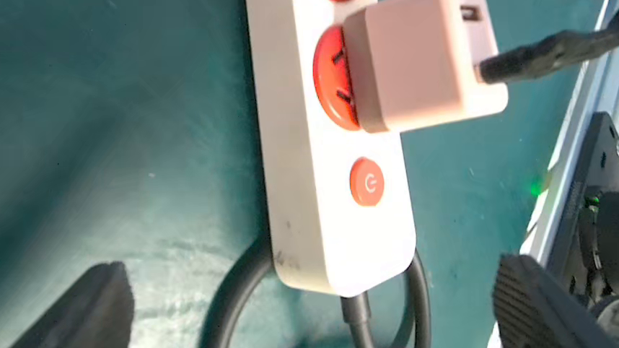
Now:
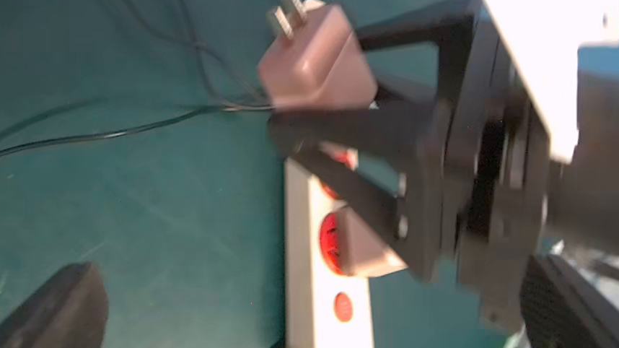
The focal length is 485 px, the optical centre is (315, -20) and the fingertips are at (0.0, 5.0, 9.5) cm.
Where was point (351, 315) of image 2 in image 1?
[381, 193]
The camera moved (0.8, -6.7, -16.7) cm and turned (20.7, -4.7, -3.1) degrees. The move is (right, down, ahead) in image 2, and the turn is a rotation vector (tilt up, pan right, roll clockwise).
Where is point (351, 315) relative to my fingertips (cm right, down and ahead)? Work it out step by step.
Same point in image 1: (381, 193)
Lens distortion: small, but non-square pixels can throw off triangulation
Estimated depth ≈ 30.5 cm
Right of the camera ≈ 2.3 cm
Down from the camera ≈ 19.6 cm
Offset = (right, down, depth) − fingertips = (2.3, 19.6, 30.5) − (0.0, 5.0, 9.5) = (2.3, 14.6, 21.0) cm
Between the fingers? no
